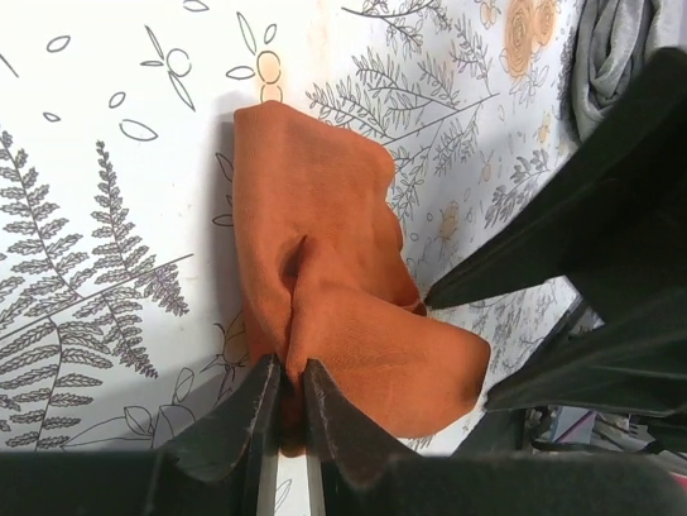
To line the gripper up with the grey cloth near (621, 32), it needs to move 210 millimetres to the right.
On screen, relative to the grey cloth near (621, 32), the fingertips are lower.
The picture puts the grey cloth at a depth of 315 millimetres.
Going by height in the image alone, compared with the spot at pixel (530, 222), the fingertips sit lower.
